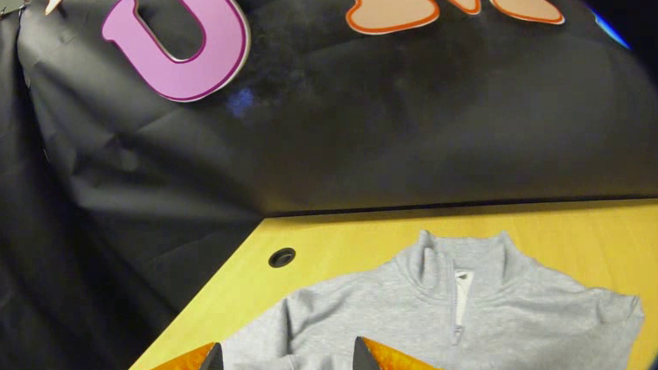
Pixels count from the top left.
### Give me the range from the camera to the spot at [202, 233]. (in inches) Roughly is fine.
22 in or so.

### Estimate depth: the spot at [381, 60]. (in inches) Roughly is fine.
Roughly 14 in from the viewpoint.

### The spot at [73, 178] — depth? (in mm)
The camera is 431 mm from the spot at [73, 178].

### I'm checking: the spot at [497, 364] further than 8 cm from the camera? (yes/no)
yes

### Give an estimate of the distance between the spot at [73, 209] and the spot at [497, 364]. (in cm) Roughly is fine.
Best guess: 85 cm.

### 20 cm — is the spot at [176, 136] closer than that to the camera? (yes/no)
no

